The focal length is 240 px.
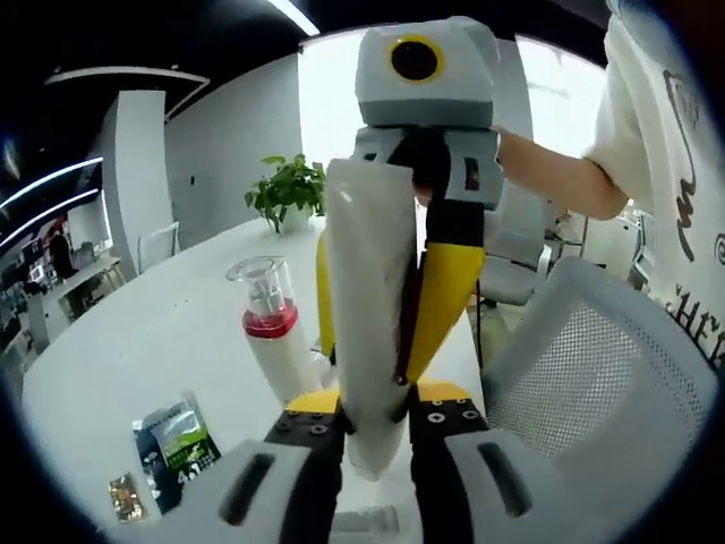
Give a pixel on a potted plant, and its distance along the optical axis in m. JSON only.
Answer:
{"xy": [289, 187], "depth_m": 0.850}

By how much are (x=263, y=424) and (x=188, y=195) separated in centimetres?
361.2

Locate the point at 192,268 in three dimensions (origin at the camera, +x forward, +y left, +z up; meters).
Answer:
(0.672, 0.611, 0.011)

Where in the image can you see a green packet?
[176,436]

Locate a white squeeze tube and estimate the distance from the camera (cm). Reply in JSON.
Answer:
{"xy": [368, 306], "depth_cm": 7.1}

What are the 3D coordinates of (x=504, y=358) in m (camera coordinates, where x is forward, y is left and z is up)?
(0.216, -0.149, -0.095)

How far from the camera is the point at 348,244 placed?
0.065 metres

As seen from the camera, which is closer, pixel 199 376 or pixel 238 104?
pixel 199 376

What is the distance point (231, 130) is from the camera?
218.9 centimetres

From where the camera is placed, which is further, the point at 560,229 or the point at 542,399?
the point at 560,229

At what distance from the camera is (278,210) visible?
88.9cm

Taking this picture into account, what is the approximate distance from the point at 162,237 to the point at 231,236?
418 millimetres

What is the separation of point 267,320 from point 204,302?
419 millimetres

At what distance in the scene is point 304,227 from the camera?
991 mm

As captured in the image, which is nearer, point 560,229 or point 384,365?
point 384,365

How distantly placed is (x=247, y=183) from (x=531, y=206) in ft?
9.136

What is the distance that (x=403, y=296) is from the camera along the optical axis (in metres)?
0.076

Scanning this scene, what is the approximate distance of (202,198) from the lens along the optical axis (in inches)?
101.20

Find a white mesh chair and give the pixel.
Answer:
(589,363)

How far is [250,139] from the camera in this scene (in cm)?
221.6

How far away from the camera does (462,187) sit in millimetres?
91

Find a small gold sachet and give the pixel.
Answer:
[125, 496]

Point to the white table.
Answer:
(147, 340)
